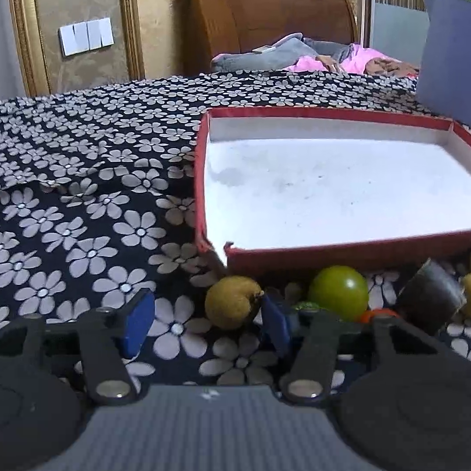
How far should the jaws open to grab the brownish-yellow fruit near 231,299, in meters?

About 0.028 meters.

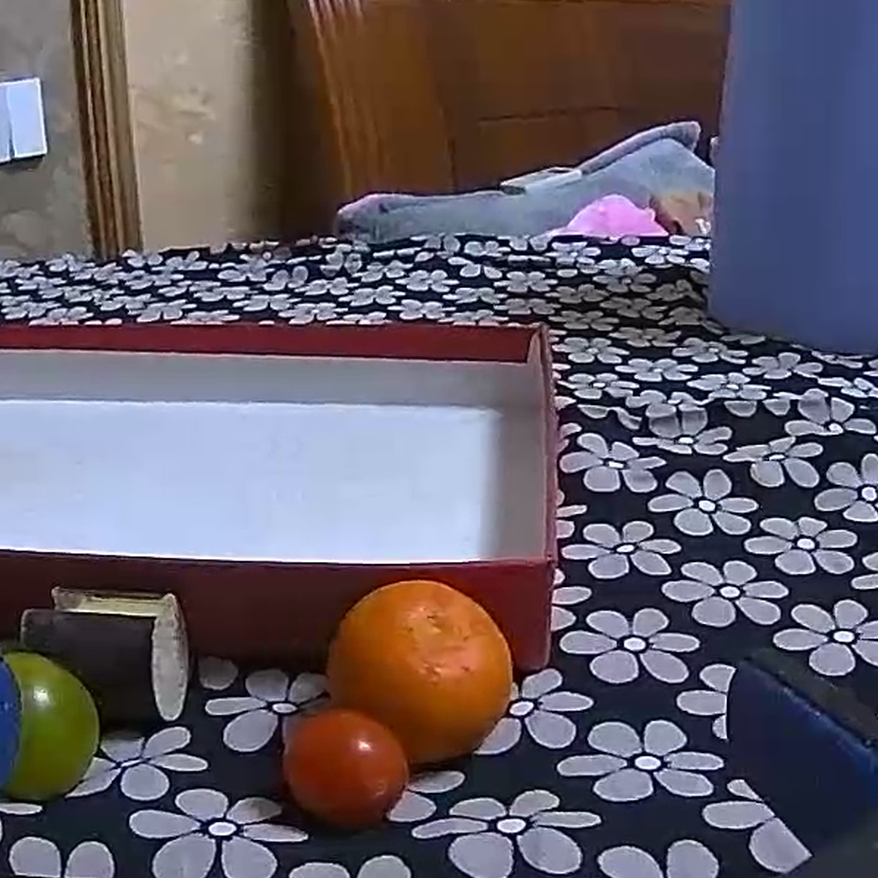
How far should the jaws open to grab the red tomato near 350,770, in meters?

About 0.027 meters.

